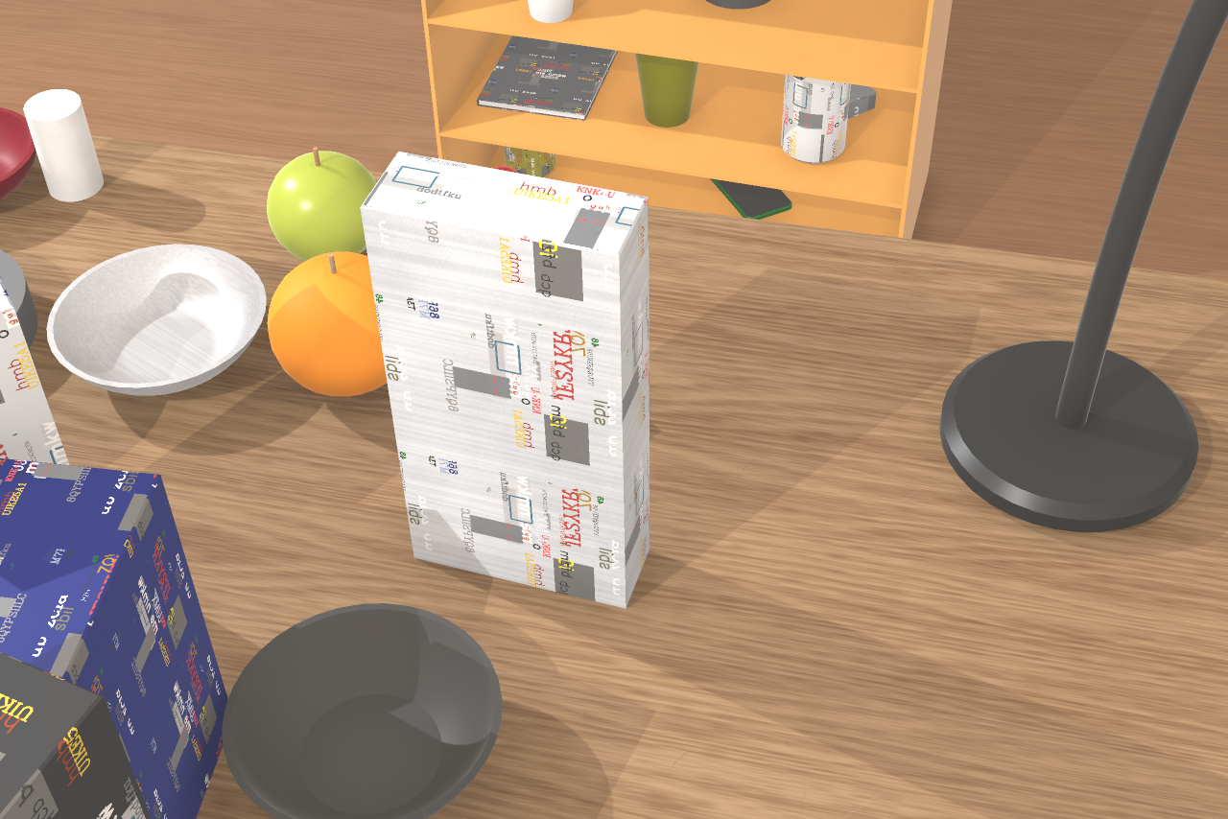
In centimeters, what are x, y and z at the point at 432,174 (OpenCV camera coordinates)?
(-6.7, -8.6, 62.2)

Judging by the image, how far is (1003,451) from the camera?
0.763 meters

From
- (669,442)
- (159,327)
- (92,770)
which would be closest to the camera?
(92,770)

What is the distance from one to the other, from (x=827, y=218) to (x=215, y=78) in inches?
38.37

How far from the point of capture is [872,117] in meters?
2.192

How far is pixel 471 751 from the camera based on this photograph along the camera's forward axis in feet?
2.152

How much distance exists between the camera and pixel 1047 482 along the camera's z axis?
29.47 inches

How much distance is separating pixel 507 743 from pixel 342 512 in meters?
0.149

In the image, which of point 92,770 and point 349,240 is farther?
point 349,240

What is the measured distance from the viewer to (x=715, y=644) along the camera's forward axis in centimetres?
71.1

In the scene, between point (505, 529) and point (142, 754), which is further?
point (505, 529)

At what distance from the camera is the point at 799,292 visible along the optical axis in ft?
2.853

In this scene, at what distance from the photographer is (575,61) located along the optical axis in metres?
2.277

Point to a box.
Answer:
(516, 370)

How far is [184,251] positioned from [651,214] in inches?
9.72

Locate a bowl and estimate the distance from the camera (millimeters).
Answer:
(363, 715), 683 millimeters

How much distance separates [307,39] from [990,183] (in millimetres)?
1084

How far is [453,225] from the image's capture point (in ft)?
1.973

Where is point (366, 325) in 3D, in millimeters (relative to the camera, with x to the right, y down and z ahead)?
(-114, -39, 778)
